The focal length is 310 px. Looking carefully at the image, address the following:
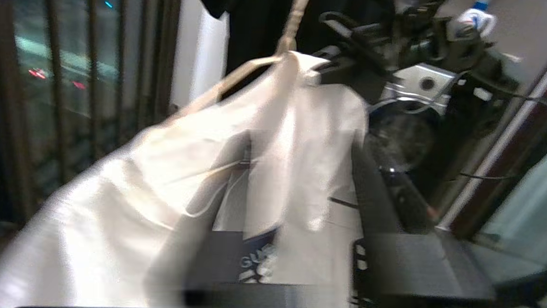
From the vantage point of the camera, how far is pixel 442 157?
551 millimetres

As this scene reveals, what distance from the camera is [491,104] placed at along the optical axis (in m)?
0.467

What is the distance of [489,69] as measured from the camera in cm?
44.4

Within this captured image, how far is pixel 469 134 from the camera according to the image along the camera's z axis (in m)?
0.506

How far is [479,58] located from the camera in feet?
1.409

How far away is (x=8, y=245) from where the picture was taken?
0.728 metres
